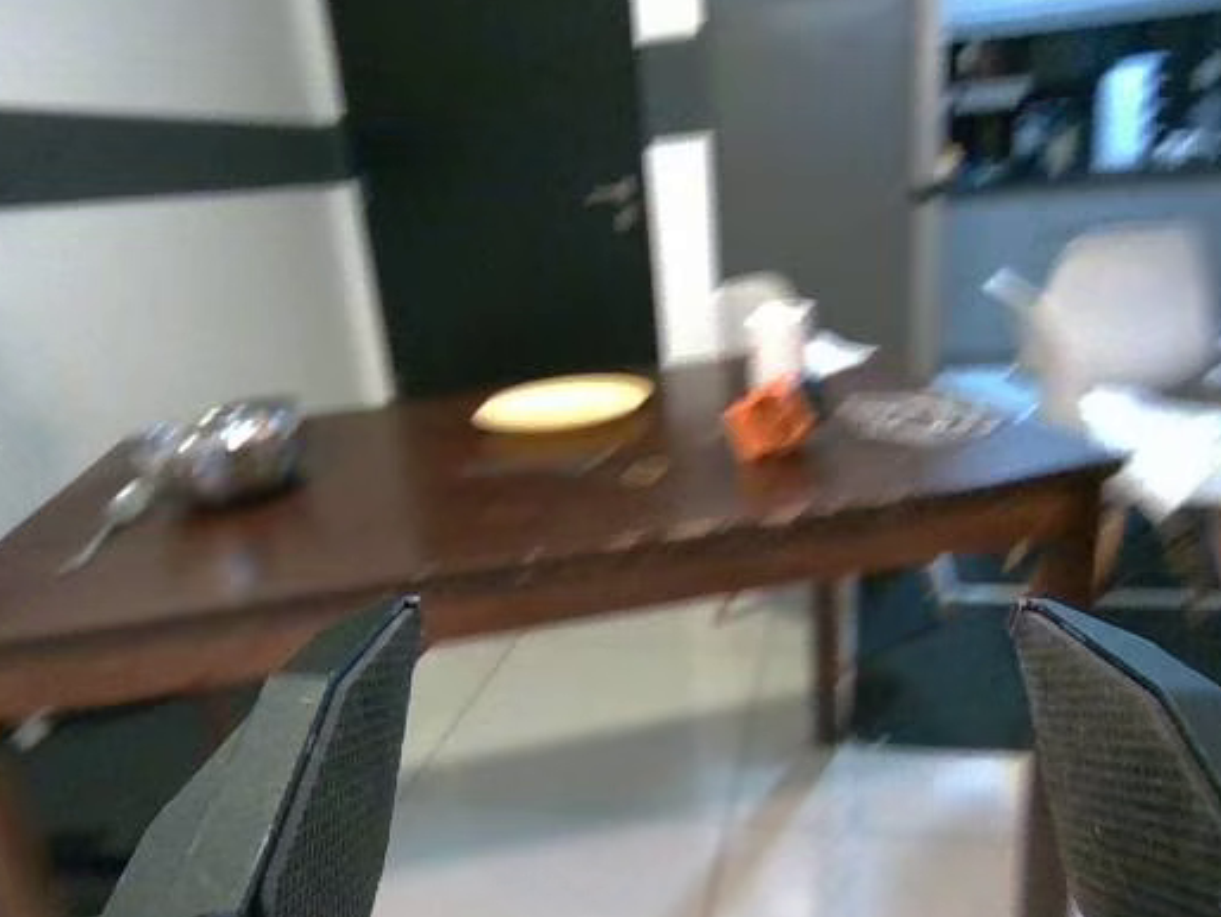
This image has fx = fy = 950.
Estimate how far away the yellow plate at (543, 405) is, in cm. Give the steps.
Real size ≈ 21.4 cm
Edges: (472, 415), (651, 392)
Size in pixels = sqrt((651 - 472)^2 + (415 - 392)^2) = 180 px
Distance = focal length * real size / size in pixels = 950 * 21.4 / 180 = 112.9 cm
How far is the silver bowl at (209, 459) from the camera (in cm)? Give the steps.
Real size ≈ 15.0 cm
Edges: (148, 479), (300, 432)
Size in pixels = sqrt((300 - 148)^2 + (479 - 432)^2) = 159 px
Distance = focal length * real size / size in pixels = 950 * 15.0 / 159 = 89.6 cm
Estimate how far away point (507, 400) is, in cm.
114.4
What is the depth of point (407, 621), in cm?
10.3
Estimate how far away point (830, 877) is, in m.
1.290
